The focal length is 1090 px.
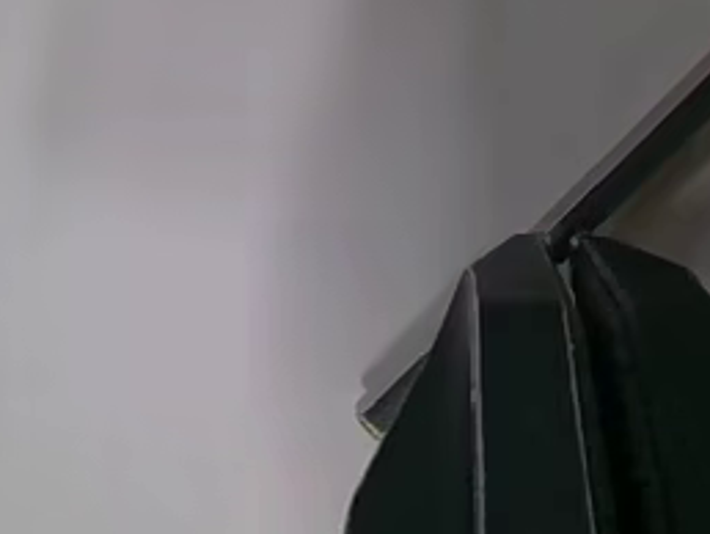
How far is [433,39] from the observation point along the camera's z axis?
0.365 feet

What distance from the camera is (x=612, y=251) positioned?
0.082 metres

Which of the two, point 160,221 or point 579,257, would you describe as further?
point 160,221

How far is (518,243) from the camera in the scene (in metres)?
0.087

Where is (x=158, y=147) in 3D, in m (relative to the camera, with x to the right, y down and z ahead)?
(-0.022, -0.014, 0.126)

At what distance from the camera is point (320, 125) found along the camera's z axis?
0.118 meters

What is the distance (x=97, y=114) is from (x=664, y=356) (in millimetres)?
80

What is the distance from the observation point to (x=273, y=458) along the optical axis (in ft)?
0.409

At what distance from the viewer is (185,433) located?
0.129 m

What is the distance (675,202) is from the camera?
3.96 inches

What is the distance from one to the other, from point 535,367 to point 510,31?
0.046 meters

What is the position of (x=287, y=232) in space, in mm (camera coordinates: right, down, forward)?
(-7, -4, 121)

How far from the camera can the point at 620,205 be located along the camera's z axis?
0.103 m

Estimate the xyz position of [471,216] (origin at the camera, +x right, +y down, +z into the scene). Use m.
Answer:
(0.012, -0.005, 0.112)

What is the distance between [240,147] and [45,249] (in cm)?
3.0

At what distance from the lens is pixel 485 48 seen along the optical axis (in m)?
0.109

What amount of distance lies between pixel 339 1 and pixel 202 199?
28 mm

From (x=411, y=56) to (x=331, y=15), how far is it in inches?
0.41
